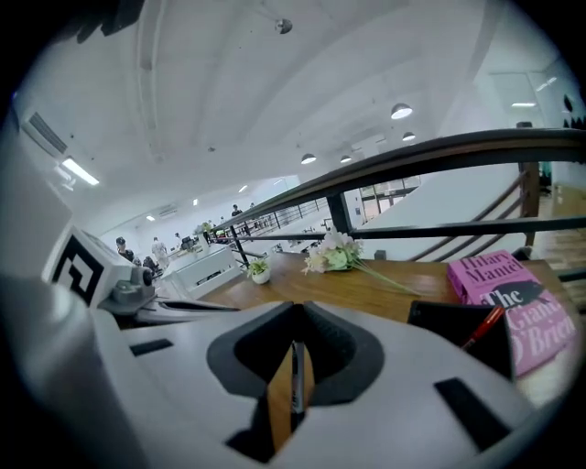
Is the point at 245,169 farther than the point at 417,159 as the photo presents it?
Yes

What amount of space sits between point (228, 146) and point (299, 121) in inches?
88.20

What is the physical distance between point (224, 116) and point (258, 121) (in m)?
0.918

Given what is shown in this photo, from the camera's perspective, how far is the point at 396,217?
1497 millimetres

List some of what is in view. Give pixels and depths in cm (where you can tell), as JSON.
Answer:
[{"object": "pen holder", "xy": [453, 332]}, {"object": "flower sprig", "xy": [334, 254], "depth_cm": 37.3}, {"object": "railing", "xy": [439, 150]}, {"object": "small potted plant", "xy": [260, 271], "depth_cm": 44.4}, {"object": "marker", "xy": [297, 379]}, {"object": "pink book", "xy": [517, 298]}]

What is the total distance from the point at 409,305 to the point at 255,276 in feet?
1.401

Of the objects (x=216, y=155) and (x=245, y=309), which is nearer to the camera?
(x=245, y=309)

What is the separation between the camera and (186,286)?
589 millimetres

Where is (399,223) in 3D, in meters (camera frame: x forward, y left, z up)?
(1.463, -1.227, 0.113)

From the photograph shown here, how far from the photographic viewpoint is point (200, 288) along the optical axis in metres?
0.636

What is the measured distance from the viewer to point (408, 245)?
1.469m

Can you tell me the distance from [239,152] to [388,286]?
15.503 ft

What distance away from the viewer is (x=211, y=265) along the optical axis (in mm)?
693

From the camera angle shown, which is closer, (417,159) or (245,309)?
(417,159)

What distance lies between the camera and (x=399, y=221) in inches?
57.68

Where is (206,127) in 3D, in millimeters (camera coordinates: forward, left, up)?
(2500, 2272, 2588)

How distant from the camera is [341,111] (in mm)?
3180

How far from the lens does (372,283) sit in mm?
289
